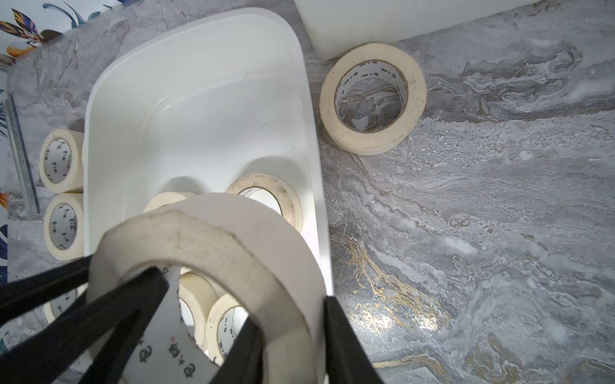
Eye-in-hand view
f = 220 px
Quick one: depth of the spot at (72, 61)? Round it.
=> 18 inches.
Quick one: depth of the spot at (378, 303)? Round it.
=> 11 inches.
Nearer to camera: the spot at (61, 343), or the spot at (57, 56)?
=> The spot at (61, 343).
